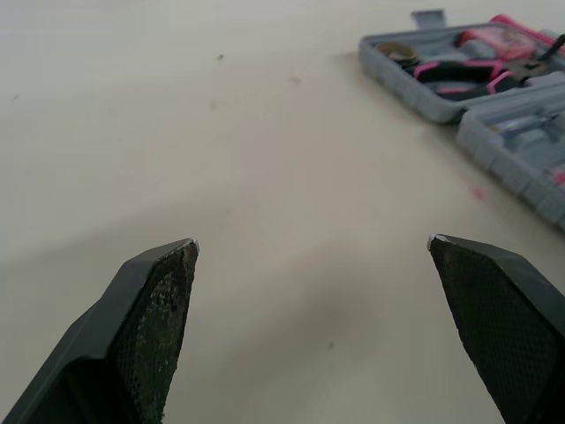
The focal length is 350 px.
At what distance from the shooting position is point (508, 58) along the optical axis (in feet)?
1.045

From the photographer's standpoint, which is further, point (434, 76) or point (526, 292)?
point (434, 76)

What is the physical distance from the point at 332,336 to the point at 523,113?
23.2 centimetres

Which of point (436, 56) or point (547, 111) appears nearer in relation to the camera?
point (547, 111)

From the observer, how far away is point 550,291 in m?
0.065

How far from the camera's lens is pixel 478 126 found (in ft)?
0.740

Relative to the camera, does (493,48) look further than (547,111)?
Yes

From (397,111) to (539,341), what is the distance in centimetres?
23.2

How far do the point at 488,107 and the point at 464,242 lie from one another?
0.194 metres

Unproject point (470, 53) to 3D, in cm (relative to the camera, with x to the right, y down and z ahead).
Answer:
(17.9, -15.3, 33.1)

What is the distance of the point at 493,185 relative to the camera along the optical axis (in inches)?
8.61

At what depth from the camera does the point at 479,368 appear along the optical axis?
79 millimetres

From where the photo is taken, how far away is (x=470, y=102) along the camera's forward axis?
244 mm

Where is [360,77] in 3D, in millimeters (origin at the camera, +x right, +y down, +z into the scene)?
(66, -117, 299)

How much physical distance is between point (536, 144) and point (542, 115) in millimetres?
39

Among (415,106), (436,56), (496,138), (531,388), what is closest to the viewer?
(531,388)

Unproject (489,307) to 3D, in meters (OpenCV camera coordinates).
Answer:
(0.045, 0.021, 0.076)

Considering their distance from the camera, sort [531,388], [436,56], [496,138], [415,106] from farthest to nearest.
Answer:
[436,56] > [415,106] > [496,138] > [531,388]

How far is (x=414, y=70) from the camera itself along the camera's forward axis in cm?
27.6

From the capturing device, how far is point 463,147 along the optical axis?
0.800 feet

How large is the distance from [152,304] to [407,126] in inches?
9.18

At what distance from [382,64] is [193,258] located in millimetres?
245

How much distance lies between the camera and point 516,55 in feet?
1.061
